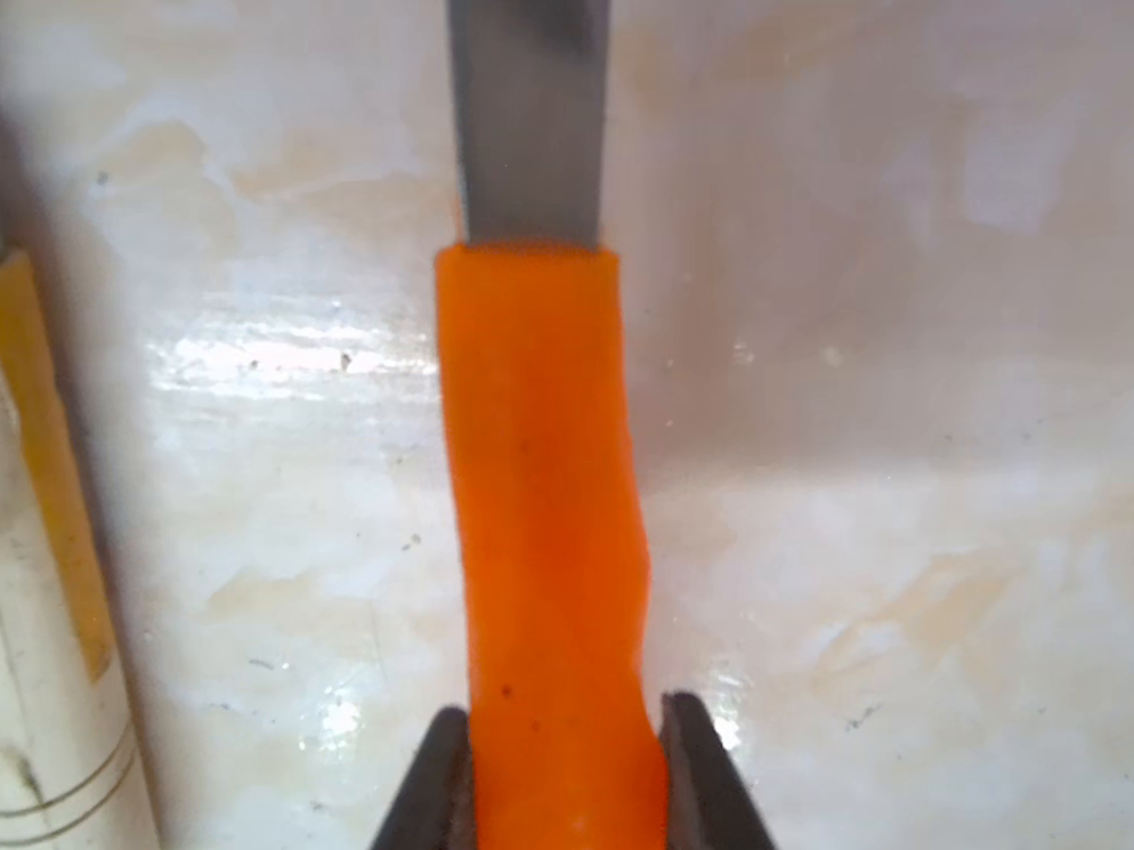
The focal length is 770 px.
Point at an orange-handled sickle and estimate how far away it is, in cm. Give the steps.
Position in the image: (566, 752)
Opposite edges: (468, 638), (644, 628)
Size in pixels = √((644 − 468)² + (638 − 628)²) = 176 px
Real size ≈ 1.9 cm
Distance = focal length × real size ÷ size in pixels = 770 × 1.9 ÷ 176 = 8.3 cm
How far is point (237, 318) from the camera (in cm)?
11.1
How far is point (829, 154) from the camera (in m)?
0.101
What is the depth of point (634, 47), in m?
0.096
